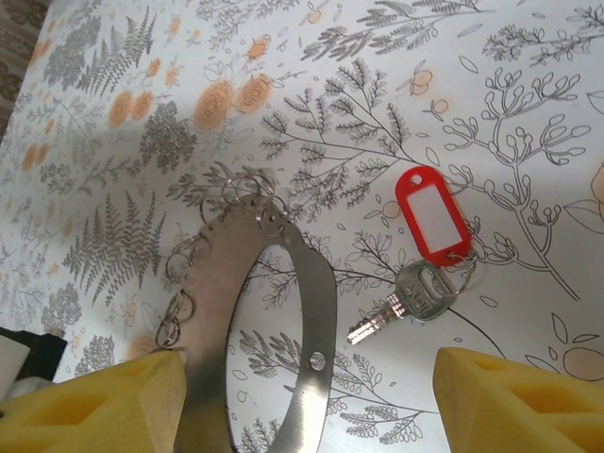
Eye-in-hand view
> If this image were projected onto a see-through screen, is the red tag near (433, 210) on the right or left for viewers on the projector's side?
Right
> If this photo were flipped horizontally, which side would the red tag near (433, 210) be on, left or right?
Left
